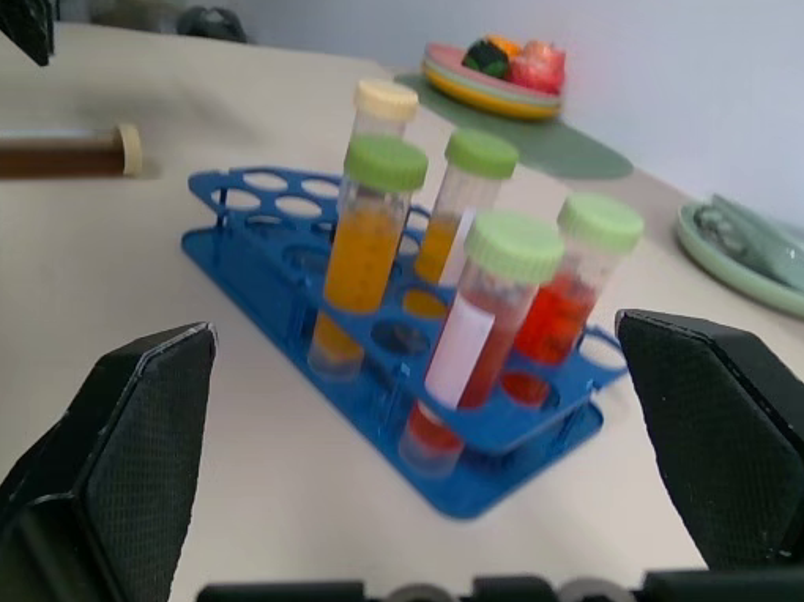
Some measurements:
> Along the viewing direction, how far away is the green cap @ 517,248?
21.2cm.
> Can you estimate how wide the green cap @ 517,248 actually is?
3.2cm.
